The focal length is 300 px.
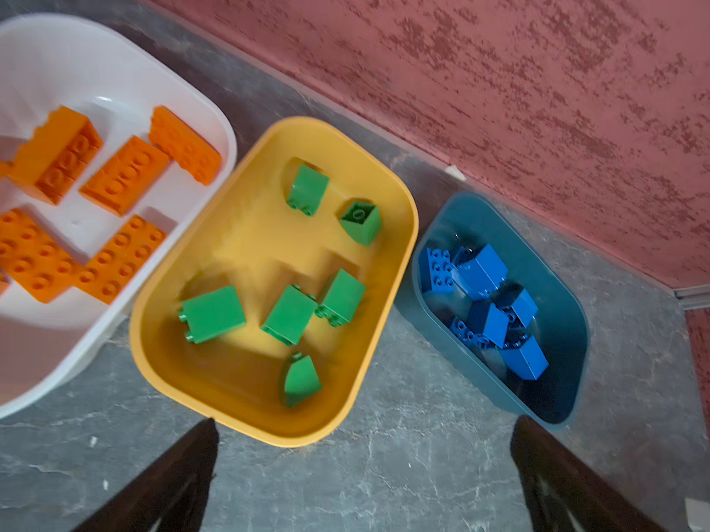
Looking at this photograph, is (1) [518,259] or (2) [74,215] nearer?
(2) [74,215]

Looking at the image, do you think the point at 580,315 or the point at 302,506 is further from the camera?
the point at 580,315

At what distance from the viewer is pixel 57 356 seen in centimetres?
22.2

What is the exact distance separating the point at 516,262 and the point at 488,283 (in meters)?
0.073

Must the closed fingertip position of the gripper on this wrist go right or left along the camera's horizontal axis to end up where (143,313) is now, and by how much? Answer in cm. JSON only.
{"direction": "left", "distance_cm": 13.6}

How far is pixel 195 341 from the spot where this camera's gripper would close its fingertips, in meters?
0.181

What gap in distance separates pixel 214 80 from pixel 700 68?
48.2cm

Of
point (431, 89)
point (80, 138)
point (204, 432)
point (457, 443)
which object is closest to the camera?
point (204, 432)

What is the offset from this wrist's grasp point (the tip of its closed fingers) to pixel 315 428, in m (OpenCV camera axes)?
(-0.031, 0.059, 0.123)

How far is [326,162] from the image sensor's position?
31.6cm

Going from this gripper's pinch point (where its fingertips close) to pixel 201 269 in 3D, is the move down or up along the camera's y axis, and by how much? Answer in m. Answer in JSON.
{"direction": "up", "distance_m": 0.047}

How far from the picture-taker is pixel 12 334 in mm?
216

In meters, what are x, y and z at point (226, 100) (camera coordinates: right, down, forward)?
(-0.137, -0.166, 0.325)

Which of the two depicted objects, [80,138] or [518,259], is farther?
[518,259]

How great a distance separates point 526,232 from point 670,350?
0.375 metres

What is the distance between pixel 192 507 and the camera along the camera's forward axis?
8.4cm

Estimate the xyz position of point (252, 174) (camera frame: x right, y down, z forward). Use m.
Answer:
(-0.089, -0.076, 0.267)

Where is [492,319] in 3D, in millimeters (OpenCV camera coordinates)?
(161, 59, 344)

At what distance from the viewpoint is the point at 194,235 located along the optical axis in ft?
0.717

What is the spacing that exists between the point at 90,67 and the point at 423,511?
47.4 centimetres

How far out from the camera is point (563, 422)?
0.303m

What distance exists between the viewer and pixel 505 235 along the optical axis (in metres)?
0.361

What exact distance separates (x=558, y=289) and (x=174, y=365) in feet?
1.366

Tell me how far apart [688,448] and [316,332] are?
660mm

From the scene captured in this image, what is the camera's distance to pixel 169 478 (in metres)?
0.074

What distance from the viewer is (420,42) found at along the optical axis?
1.030 feet

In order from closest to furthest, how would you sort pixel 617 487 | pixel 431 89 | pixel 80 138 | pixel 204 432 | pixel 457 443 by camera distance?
pixel 204 432, pixel 80 138, pixel 457 443, pixel 431 89, pixel 617 487
